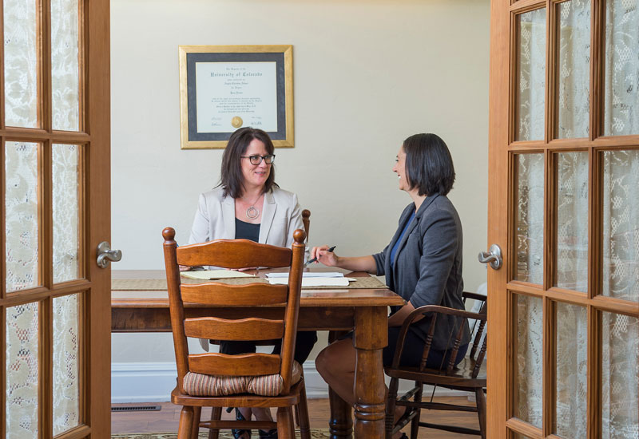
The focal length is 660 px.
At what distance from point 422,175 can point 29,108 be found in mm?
1632

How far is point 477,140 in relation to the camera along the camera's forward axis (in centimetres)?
379

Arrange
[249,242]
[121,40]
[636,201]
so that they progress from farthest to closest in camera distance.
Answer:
[121,40] > [249,242] > [636,201]

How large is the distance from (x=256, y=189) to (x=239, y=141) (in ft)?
0.81

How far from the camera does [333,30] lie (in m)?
3.70

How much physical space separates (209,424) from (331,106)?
1999 millimetres

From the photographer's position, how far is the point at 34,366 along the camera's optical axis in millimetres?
1474

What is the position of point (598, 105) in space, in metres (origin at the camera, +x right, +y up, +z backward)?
(0.59, 0.24, -1.40)

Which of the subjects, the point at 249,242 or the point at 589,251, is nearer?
the point at 589,251

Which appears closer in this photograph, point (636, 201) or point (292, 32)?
point (636, 201)

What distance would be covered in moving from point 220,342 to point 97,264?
1.42m

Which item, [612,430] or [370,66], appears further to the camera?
[370,66]

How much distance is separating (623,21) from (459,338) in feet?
4.44

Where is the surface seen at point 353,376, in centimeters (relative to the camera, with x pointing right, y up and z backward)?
(13, -60, -253)

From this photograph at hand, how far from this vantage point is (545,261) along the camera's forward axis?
60.3 inches

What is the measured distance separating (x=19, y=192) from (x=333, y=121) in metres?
2.46

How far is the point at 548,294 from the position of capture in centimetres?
152

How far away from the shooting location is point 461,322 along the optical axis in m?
2.39

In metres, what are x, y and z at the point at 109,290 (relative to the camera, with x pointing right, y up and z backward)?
(-0.54, -0.18, -1.69)

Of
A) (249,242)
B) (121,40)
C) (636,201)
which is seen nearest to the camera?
(636,201)

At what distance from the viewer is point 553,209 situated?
5.00 feet

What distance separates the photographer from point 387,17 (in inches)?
146

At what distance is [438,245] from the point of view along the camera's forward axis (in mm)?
2529
